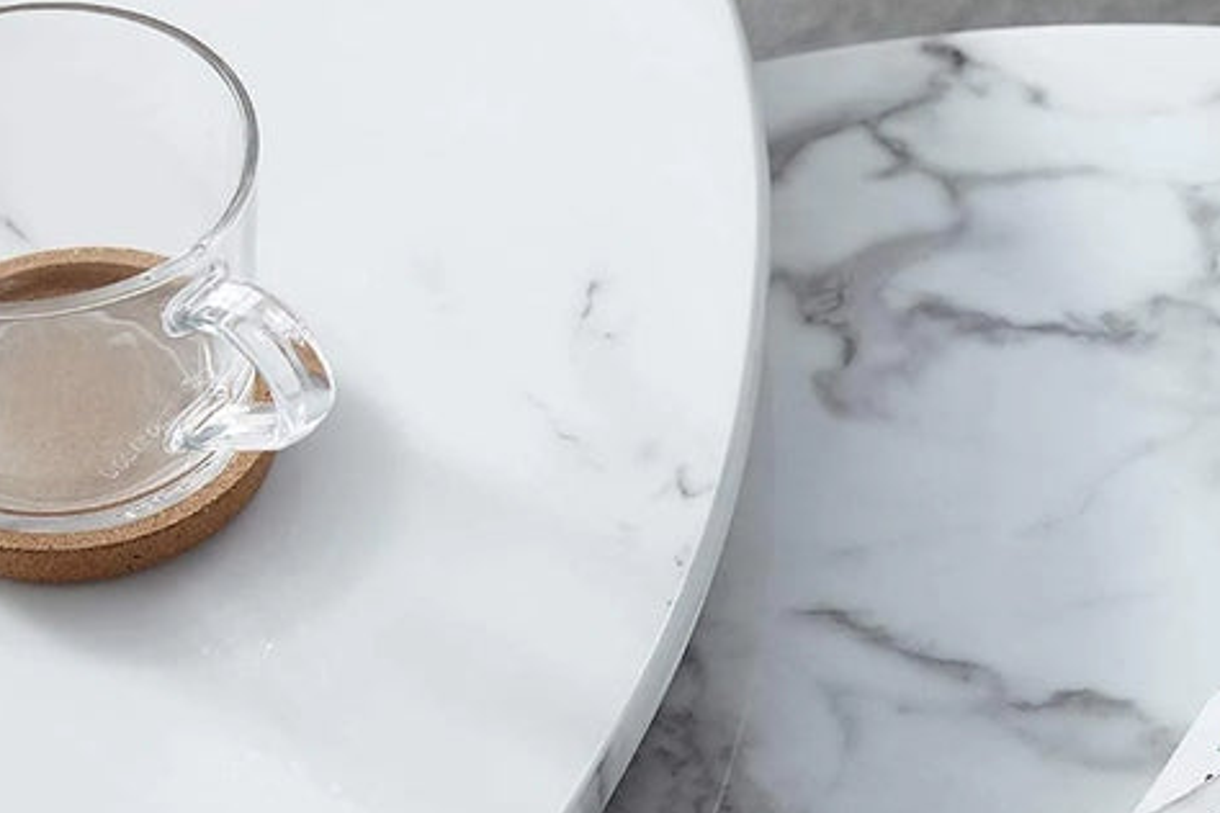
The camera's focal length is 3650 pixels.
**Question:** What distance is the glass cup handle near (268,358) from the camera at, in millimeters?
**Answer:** About 822 millimeters.

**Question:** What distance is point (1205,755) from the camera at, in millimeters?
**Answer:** About 903 millimeters.

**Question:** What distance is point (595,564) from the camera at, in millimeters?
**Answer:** About 860 millimeters.

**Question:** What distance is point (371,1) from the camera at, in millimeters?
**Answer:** About 992 millimeters.

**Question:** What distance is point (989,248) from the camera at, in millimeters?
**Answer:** About 1036 millimeters.

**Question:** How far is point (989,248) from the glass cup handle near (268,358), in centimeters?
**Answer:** That's roughly 28.9 centimeters.

